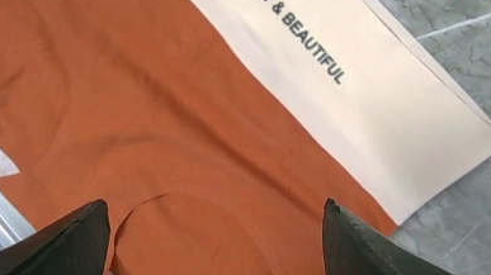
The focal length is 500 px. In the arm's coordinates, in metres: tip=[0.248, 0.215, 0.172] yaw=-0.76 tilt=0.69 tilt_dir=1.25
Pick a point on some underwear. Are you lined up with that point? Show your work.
Underwear: at (183, 65)
Where the gripper would land if lowered straight down: (313, 116)
Offset right in the image ~ -0.081 m
Offset up in the image ~ 0.028 m
Image right, in the arm's axes = (cos(yaw), sin(yaw)) = (cos(-0.76), sin(-0.76)) = (0.725, -0.689)
Image up, in the arm's axes = (-sin(yaw), cos(yaw)) = (0.689, 0.725)
Move = offset right * image right + offset up * image up = -0.081 * (0.725, -0.689) + 0.028 * (0.689, 0.725) = (-0.039, 0.076) m
Goal = tip + move = (0.248, 0.215) + (-0.039, 0.076) = (0.209, 0.291) m
Length of the move = sqrt((-0.039)**2 + 0.076**2) = 0.085 m
Lined up (within 0.02 m)? 0.085 >= 0.02, so no
